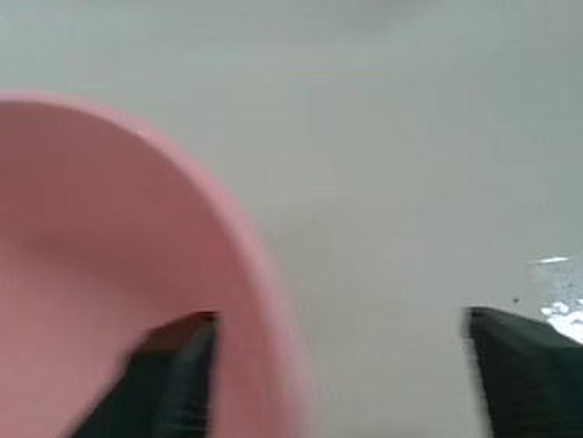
Please identify which of pixel x=206, y=390 and pixel x=161, y=427 is nearest the camera.
=> Pixel x=161, y=427 is closer to the camera.
Is the separation between pixel x=527, y=356 and the camera under 0.13 meters?
=> yes
Please tell me the depth of pixel x=22, y=382 as seen from the camera. I need it in meters.
=> 0.153 meters.
Range to pixel x=526, y=268 (meters)?
=> Estimated at 0.148 meters.
distance camera pixel x=197, y=335
I need it in meters.
=> Maybe 0.088 meters.
